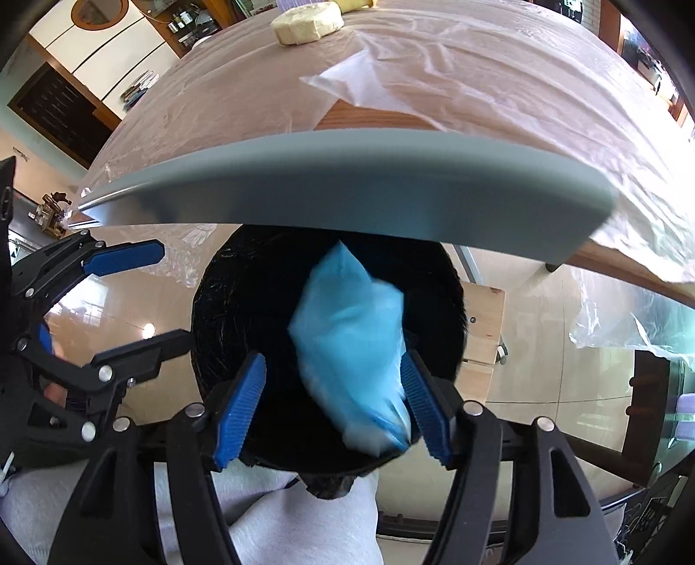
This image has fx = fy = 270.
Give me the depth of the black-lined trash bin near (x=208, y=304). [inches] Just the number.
9.0
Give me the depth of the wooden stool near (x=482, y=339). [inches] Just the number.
14.8
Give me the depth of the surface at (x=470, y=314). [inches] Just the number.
15.5
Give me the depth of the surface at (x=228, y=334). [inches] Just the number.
9.5
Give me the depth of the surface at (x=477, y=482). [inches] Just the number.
1.7
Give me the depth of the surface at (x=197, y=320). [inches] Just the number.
8.4
